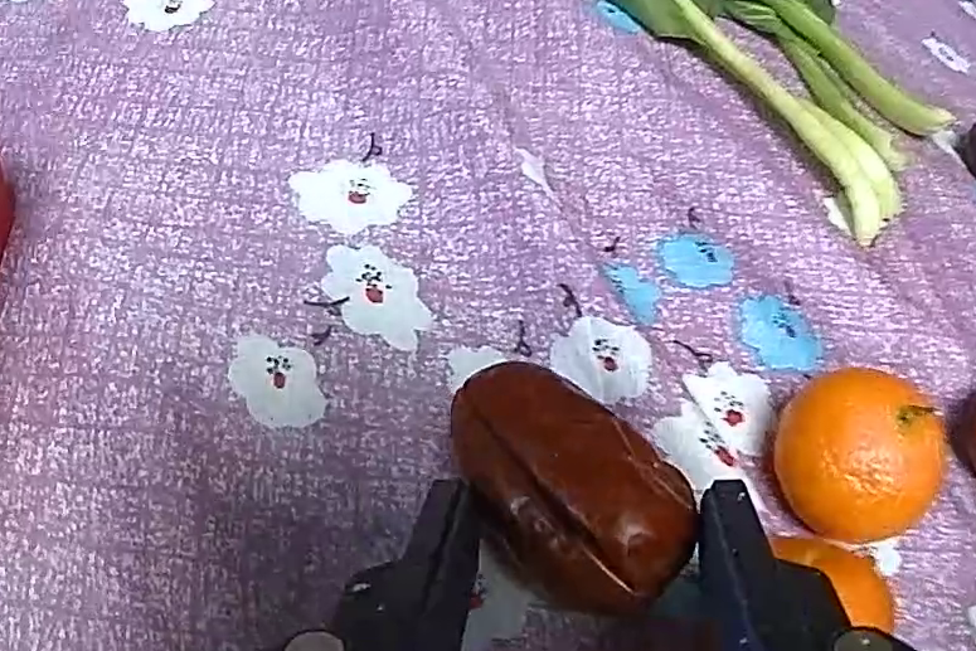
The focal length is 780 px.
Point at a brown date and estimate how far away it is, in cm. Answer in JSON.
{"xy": [595, 516], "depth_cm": 11.4}
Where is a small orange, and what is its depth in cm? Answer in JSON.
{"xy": [860, 448], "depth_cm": 14.0}
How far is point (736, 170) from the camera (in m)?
0.209
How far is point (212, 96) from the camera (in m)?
0.178
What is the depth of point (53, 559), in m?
0.106
